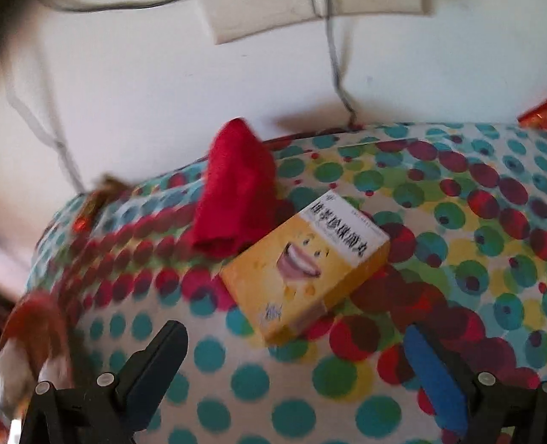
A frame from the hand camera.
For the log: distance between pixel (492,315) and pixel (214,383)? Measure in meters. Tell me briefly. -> I'd say 0.173 m.
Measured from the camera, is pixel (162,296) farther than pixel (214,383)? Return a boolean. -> True
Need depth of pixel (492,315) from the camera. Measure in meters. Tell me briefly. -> Its depth is about 0.105 m.
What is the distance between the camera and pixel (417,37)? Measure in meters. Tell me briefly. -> Approximately 0.161 m.
